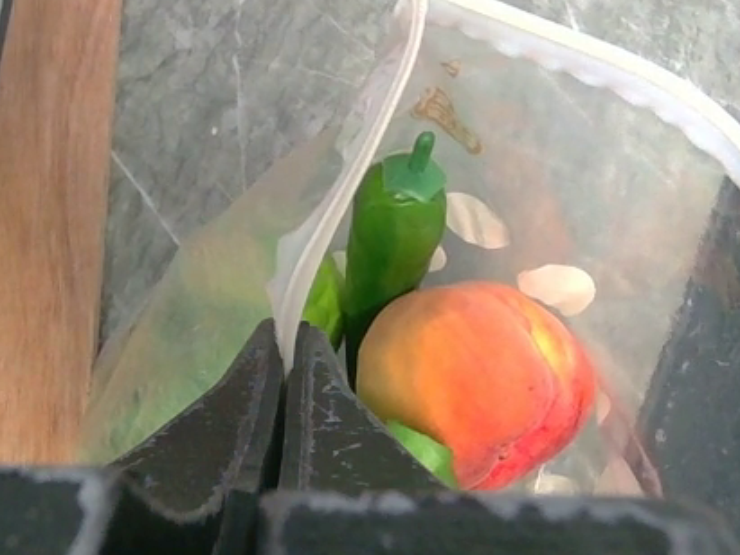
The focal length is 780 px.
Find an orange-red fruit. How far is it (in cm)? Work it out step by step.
Pixel: (476, 372)
Edges: (392, 302), (562, 448)
Apparent size = √((562 − 392)² + (448 − 302)²) = 224 px
Physical size ≈ 7.0 cm
Depth = focal length × physical size ÷ apparent size = 780 × 7.0 ÷ 224 = 24.4 cm
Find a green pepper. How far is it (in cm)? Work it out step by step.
Pixel: (402, 199)
Edges: (347, 248), (430, 257)
Apparent size = √((430 − 347)² + (257 − 248)²) = 83 px
Physical size ≈ 2.7 cm
Depth = focal length × physical size ÷ apparent size = 780 × 2.7 ÷ 83 = 25.4 cm
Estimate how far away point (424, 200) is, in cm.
23.5
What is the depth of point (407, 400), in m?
0.248
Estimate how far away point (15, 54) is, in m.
0.387
